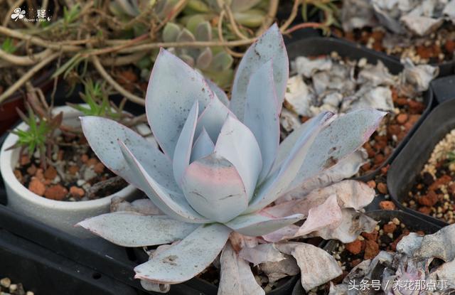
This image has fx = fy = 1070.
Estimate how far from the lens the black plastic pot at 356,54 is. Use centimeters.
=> roughly 69.7 centimeters
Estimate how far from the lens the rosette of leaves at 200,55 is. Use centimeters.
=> roughly 65.0 centimeters
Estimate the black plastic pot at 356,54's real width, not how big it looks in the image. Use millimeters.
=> roughly 88 millimeters
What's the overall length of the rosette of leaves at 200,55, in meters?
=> roughly 0.053 meters
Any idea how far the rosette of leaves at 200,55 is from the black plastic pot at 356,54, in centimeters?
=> roughly 11.1 centimeters
